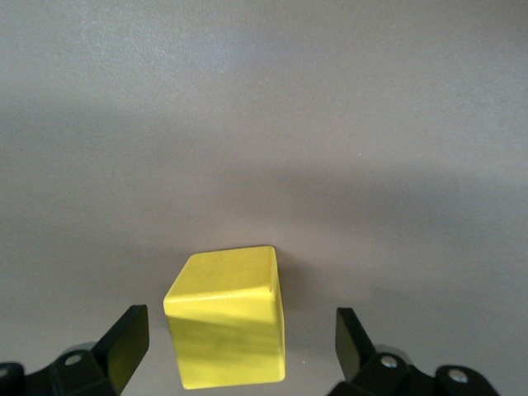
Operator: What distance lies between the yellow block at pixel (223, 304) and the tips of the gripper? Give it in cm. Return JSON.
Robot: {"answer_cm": 3.1}
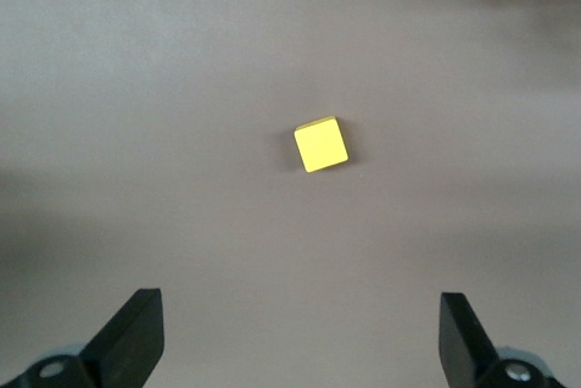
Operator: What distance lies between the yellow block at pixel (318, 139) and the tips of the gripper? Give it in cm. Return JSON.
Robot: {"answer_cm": 36.7}
